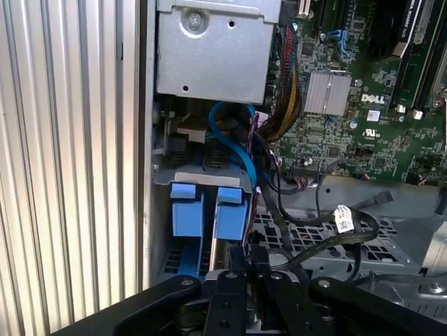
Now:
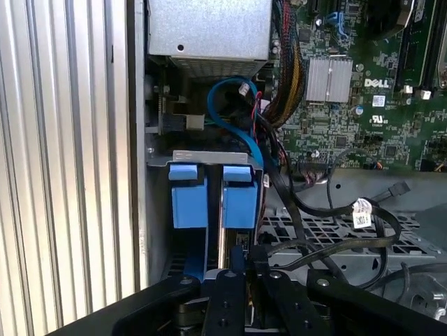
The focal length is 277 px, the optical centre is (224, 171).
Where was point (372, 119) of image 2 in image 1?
[365, 132]
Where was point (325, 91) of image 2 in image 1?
[322, 104]
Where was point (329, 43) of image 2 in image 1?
[331, 57]
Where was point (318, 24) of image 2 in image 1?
[322, 38]
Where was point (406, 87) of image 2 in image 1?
[400, 106]
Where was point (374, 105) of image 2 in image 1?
[368, 119]
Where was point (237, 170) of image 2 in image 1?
[229, 192]
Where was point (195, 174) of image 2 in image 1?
[194, 194]
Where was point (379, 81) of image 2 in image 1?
[376, 97]
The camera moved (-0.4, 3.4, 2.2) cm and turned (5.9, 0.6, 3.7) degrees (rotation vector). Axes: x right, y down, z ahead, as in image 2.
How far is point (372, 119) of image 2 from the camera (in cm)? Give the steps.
Match in image 1: (365, 132)
Lens distortion: small
Without the rotation = (365, 132) rotated by (-5.9, -0.6, -3.7) degrees = (358, 152)
Disparity in y = 152 - 119 = 33 px
Pixels from centre = 152 - 171 = -19 px
Depth = (focal length * move down - pixels from centre * move ahead) / disparity = (277 * 3.4 - (-19) * 2.2) / 33 = (941.8 - (-41.8)) / 33 = 983.6 / 33 = 29.8 cm
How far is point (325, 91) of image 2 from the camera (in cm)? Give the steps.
Match in image 1: (322, 104)
Lens distortion: small
Without the rotation = (322, 104) rotated by (-5.9, -0.6, -3.7) degrees = (313, 128)
Disparity in y = 128 - 91 = 37 px
Pixels from centre = 128 - 171 = -43 px
Depth = (focal length * move down - pixels from centre * move ahead) / disparity = (277 * 3.4 - (-43) * 2.2) / 37 = (941.8 - (-94.6)) / 37 = 1036.4 / 37 = 28.0 cm
